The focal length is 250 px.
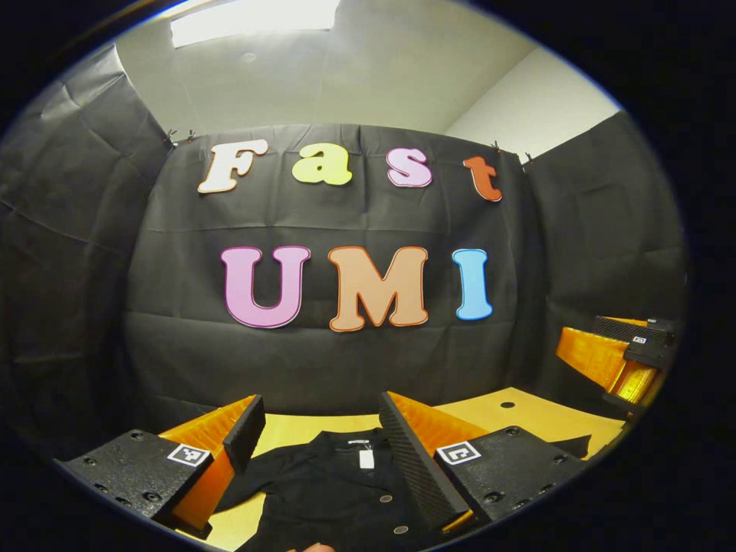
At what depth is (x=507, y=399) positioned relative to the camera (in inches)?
26.62

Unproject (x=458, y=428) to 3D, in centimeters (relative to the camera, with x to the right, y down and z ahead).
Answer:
(4.9, 8.2, 9.0)

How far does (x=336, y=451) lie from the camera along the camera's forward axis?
1.438ft

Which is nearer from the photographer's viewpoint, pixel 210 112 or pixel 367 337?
pixel 367 337

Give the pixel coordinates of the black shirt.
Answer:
(329, 497)

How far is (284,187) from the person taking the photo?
81.6 cm

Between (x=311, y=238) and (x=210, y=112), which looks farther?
(x=210, y=112)

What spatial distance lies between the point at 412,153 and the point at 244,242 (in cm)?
82.6

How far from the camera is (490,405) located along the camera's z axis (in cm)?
65.8

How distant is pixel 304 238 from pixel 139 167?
0.80 metres

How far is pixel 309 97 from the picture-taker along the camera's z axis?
5.406ft

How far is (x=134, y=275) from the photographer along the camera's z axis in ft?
1.98

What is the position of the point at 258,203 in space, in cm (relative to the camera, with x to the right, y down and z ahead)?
(-38.8, -30.6, 78.4)

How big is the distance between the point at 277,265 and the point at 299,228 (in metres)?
0.16

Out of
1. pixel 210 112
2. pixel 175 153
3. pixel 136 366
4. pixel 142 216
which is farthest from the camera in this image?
pixel 210 112

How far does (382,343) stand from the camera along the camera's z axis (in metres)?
0.76

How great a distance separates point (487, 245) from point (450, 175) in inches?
14.76

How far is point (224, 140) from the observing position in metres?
0.82

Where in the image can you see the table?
(521, 417)
